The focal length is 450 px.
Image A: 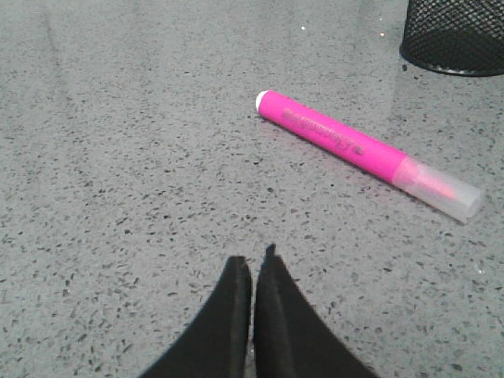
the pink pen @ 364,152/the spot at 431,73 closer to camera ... pink pen @ 364,152
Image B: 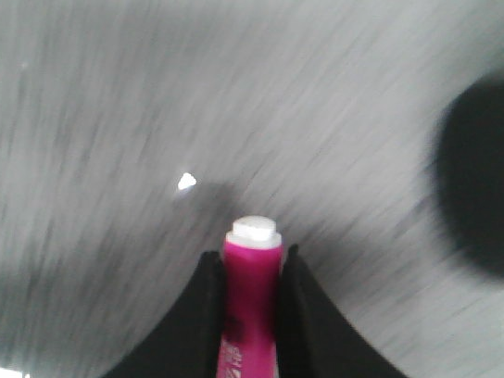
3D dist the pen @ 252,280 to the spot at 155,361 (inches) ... 1.5
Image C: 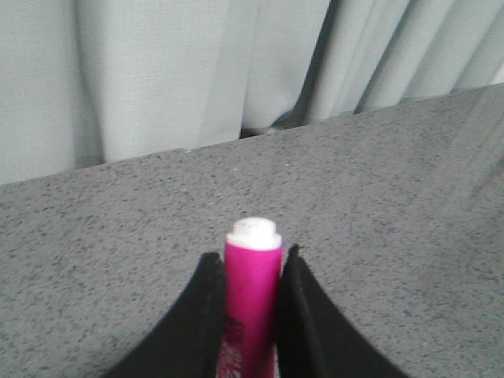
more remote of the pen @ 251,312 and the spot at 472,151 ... spot at 472,151
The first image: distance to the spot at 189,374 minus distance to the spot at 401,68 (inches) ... -9.2
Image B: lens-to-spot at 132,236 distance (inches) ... 5.9
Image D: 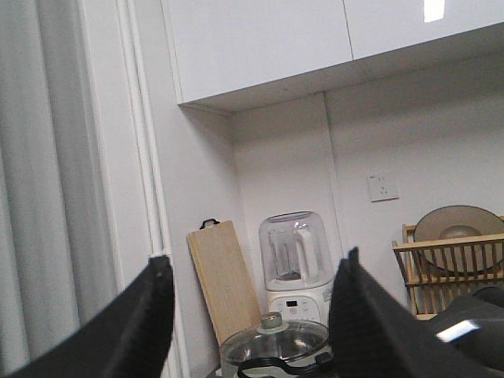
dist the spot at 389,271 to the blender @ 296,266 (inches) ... 12.2
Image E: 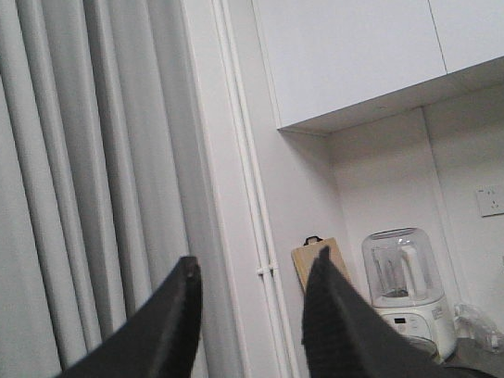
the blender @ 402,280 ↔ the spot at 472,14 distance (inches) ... 28.4
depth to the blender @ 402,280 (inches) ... 51.3
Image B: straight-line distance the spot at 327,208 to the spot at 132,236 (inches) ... 2.7
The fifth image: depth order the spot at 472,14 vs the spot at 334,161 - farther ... spot at 334,161
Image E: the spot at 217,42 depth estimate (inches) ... 46.7
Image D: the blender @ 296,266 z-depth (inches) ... 51.1
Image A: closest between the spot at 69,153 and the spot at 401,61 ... spot at 69,153
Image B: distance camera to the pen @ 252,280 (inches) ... 4.1
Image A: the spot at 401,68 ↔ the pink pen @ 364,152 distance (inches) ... 4.7
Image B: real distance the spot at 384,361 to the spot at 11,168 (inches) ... 4.7
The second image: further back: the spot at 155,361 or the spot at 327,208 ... spot at 327,208
